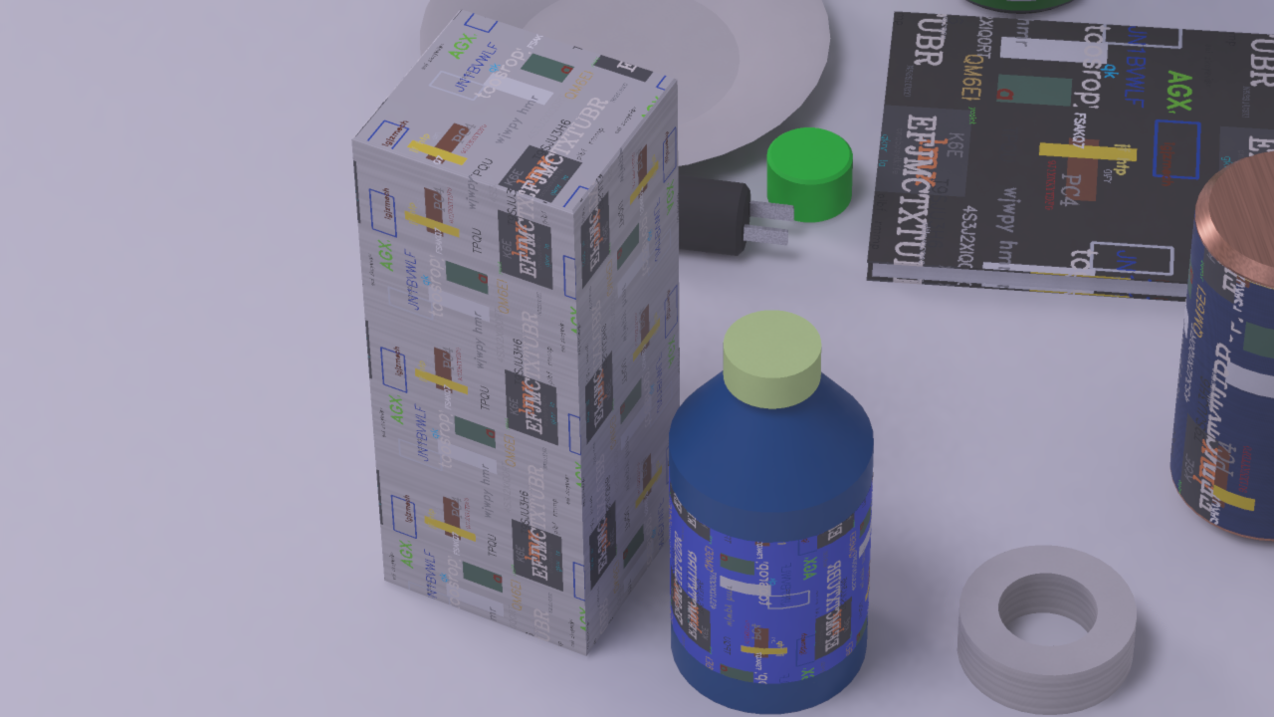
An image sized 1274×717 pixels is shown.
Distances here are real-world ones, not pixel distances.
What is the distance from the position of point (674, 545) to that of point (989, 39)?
326mm

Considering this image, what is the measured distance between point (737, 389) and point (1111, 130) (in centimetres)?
30.8

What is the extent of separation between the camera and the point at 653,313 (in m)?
1.42

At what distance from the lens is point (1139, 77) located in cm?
165.5

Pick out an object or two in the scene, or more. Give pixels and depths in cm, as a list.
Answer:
- bottle (769,524): 138.6 cm
- cylinder (810,173): 160.3 cm

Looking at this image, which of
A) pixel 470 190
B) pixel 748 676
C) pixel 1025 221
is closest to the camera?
pixel 470 190

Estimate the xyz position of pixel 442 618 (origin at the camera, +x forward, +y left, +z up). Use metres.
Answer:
(1.479, 0.064, -0.085)

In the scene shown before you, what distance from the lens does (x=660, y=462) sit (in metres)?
1.47

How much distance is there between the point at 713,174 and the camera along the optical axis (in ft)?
5.36

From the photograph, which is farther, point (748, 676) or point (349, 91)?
point (349, 91)

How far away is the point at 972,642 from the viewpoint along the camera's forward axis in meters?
1.44

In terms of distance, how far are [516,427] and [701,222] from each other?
0.662ft

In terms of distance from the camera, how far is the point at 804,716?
1.45 meters

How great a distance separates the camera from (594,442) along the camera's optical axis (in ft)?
4.62

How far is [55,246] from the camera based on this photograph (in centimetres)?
161.1

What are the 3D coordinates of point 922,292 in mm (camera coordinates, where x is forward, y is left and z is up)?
(1588, -100, 23)

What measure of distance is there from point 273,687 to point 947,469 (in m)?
0.24

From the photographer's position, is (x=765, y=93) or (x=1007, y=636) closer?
(x=1007, y=636)
